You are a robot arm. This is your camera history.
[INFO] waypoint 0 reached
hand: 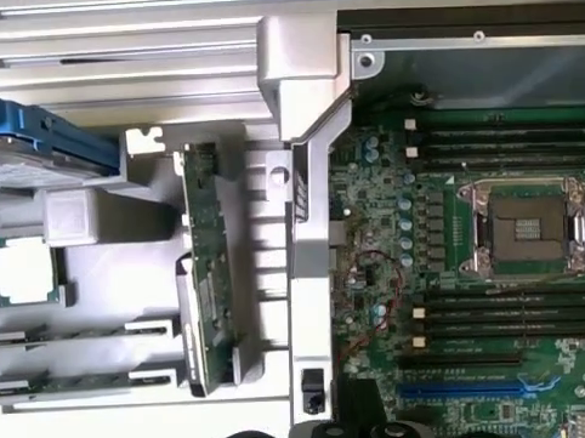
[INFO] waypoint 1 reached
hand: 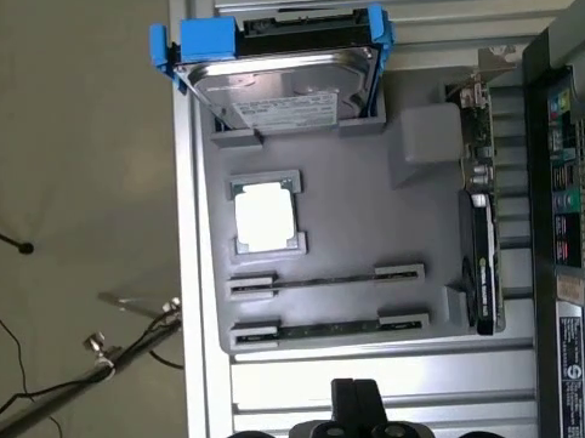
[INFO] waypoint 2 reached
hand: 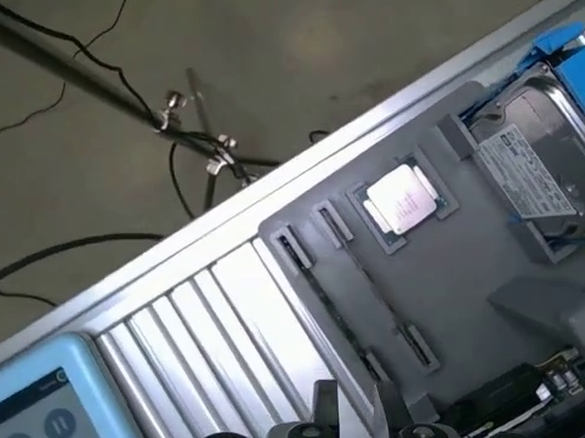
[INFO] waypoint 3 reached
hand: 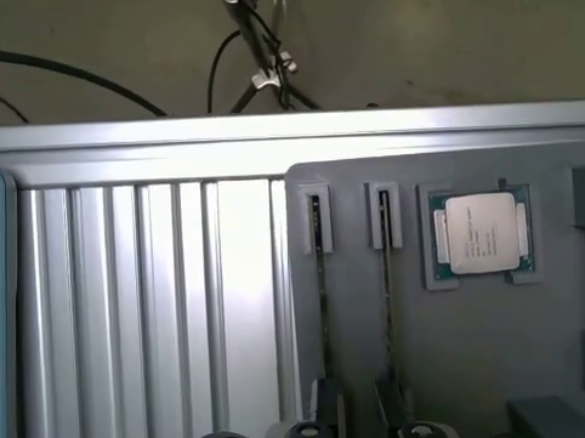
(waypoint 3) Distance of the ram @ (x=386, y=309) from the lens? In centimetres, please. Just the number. 26.4
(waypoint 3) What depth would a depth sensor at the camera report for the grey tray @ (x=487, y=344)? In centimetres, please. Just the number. 26.3
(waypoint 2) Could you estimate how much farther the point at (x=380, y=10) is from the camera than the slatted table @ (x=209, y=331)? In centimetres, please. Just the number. 84.7
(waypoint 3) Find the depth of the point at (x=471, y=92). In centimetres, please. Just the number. 108.6
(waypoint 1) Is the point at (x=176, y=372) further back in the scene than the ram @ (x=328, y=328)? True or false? True.
